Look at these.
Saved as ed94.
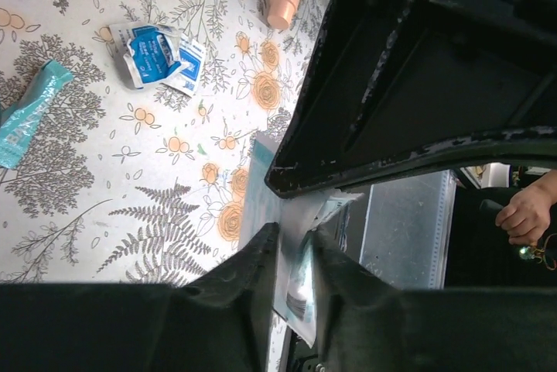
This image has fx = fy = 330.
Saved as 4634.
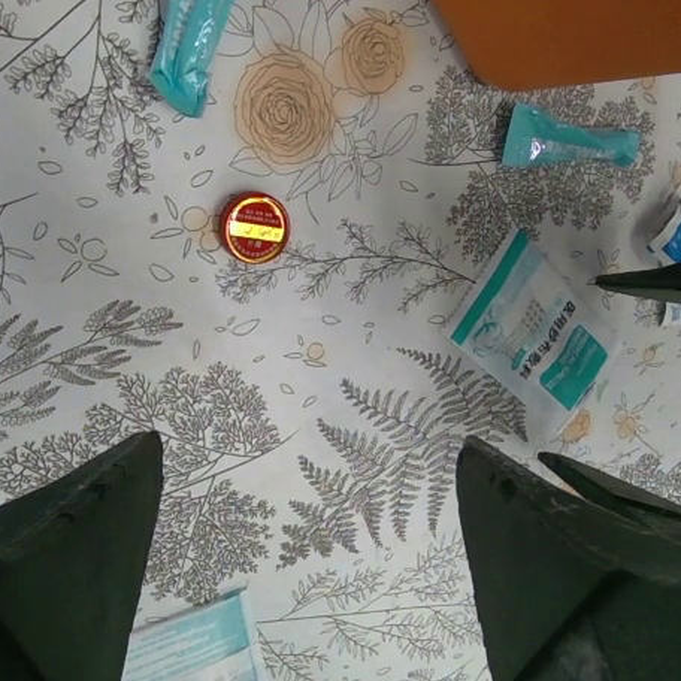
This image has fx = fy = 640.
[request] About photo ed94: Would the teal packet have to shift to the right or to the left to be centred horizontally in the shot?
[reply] Right.
